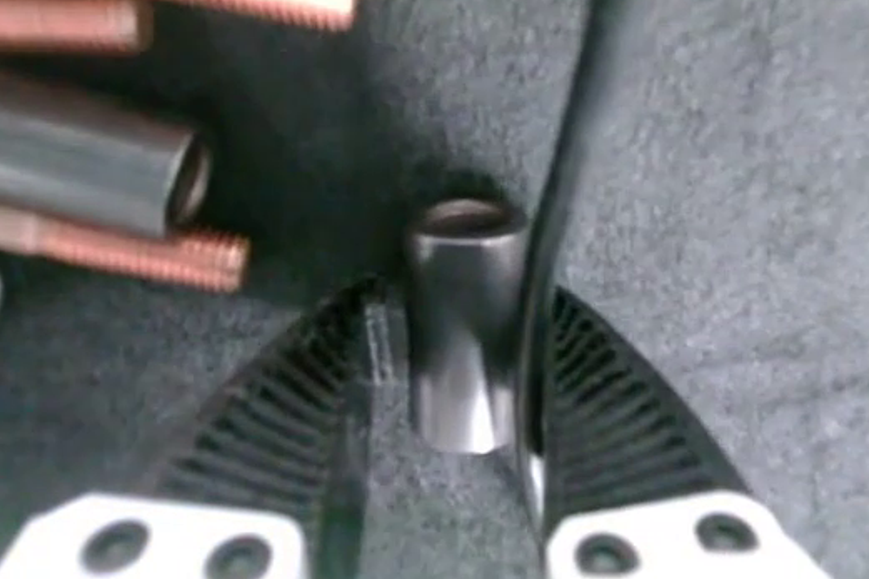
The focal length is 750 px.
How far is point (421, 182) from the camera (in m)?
0.113
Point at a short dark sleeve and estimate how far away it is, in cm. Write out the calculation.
Pixel: (466, 336)
Opposite edges: (451, 450), (469, 199)
Span in pixels = √((469 − 451)² + (450 − 199)²) = 252 px
Actual span ≈ 3.8 cm
Distance = focal length × actual span ÷ span in pixels = 750 × 3.8 ÷ 252 = 11.3 cm
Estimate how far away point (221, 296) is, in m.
0.121
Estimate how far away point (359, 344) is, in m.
0.108
